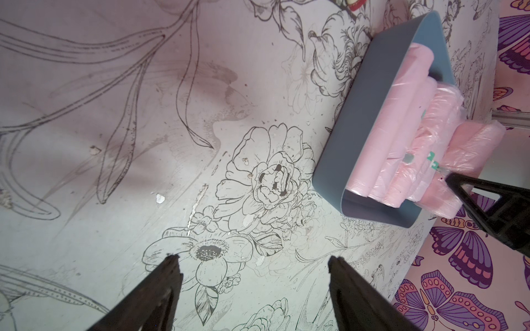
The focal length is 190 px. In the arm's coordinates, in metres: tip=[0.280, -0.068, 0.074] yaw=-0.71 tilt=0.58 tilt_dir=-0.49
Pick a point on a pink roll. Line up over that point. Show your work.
Pink roll: at (413, 72)
Spot straight below the gripper: (212, 205)
Gap right in the picture ≈ 0.167 m
Gap up in the picture ≈ 0.093 m
Picture right, in the arm's axes = (cos(yaw), sin(yaw)) = (cos(-0.71), sin(-0.71)) = (0.758, -0.652)
Picture up, in the arm's axes = (-sin(yaw), cos(yaw)) = (0.652, 0.758)
Move = gap right · picture right + gap up · picture up = 0.167 · (0.758, -0.652) + 0.093 · (0.652, 0.758) = (0.187, -0.038) m
New position = tip + move = (0.280, -0.068) + (0.187, -0.038) = (0.467, -0.106) m
Distance to move = √(0.187² + (-0.038)²) = 0.191 m
Lined up before moving (within 0.02 m)? 0.191 ≥ 0.02, so no
